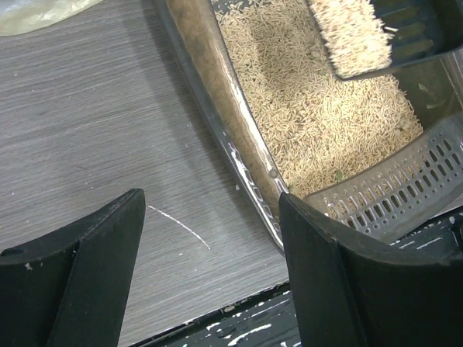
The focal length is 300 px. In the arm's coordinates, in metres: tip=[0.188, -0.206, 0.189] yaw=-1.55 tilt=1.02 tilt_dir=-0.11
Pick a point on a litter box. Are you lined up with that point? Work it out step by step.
Litter box: at (415, 185)
Going straight down, the gripper lands at: (178, 197)
Error right in the picture ~ 0.212 m
Error up in the picture ~ 0.013 m
Picture right, in the arm's axes = (cos(yaw), sin(yaw)) = (cos(-1.55), sin(-1.55)) = (0.021, -1.000)
Picture up, in the arm's axes = (-sin(yaw), cos(yaw)) = (1.000, 0.021)
Move = error right * picture right + error up * picture up = 0.212 * (0.021, -1.000) + 0.013 * (1.000, 0.021) = (0.017, -0.212) m
Target = tip + move = (0.188, -0.206) + (0.017, -0.212) = (0.205, -0.418) m
Distance to move = sqrt(0.017**2 + (-0.212)**2) = 0.213 m
Lined up (within 0.02 m)? 0.213 >= 0.02, so no
